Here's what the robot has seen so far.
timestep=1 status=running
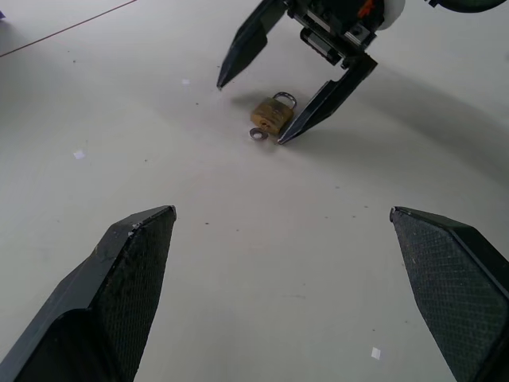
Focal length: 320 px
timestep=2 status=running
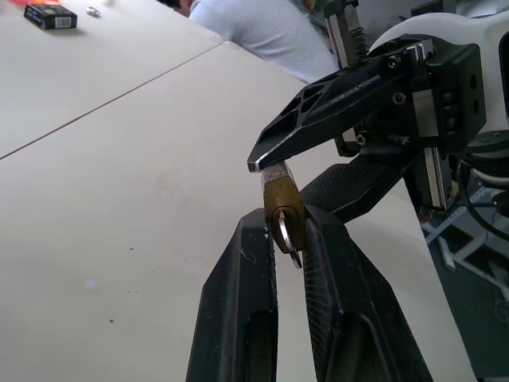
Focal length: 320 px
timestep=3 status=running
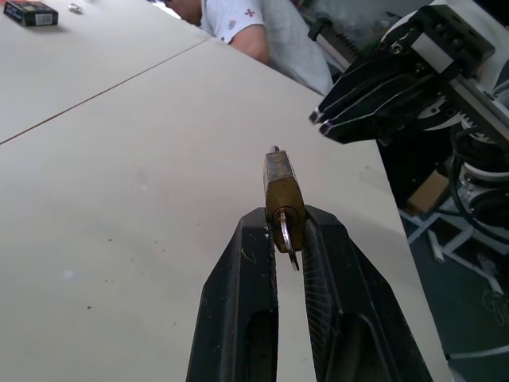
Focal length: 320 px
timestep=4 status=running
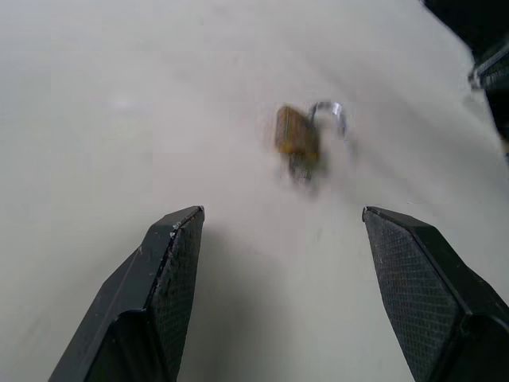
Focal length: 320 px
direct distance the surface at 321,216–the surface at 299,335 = 5.2 centimetres
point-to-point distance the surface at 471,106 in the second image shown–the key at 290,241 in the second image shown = 9.7 centimetres
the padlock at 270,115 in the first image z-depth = 22.2 centimetres
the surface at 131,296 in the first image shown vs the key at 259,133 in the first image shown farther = the key at 259,133 in the first image shown
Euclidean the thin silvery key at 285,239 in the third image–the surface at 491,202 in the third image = 29.1 centimetres
